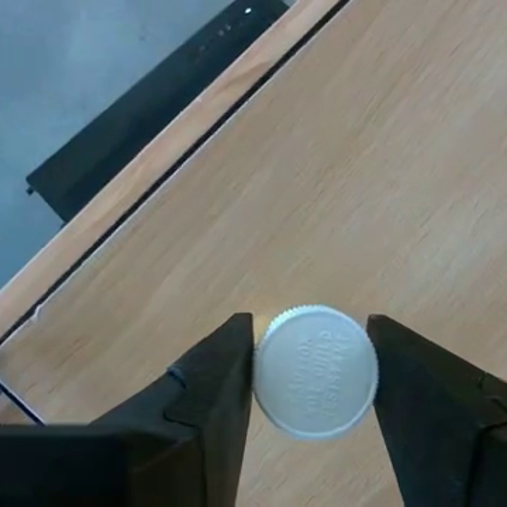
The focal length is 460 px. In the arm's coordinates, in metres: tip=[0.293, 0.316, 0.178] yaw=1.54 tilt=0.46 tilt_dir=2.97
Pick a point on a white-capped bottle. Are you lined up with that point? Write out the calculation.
White-capped bottle: pixel (314, 369)
Where the gripper would land: (318, 337)
Gap right in the image ≈ -0.004 m
Gap up in the image ≈ -0.005 m
Image right, in the arm's axes = (cos(yaw), sin(yaw)) = (cos(1.54), sin(1.54)) = (0.031, 1.000)
Image up, in the arm's axes = (-sin(yaw), cos(yaw)) = (-1.000, 0.031)
Move = gap right × image right + gap up × image up = -0.004 × (0.031, 1.000) + (-0.005) × (-1.000, 0.031) = (0.005, -0.004) m
Goal = tip + move = (0.293, 0.316) + (0.005, -0.004) = (0.298, 0.312) m
Distance to move = √(0.005² + (-0.004)²) = 0.006 m
Lined up (within 0.02 m)? 0.006 < 0.02, so yes
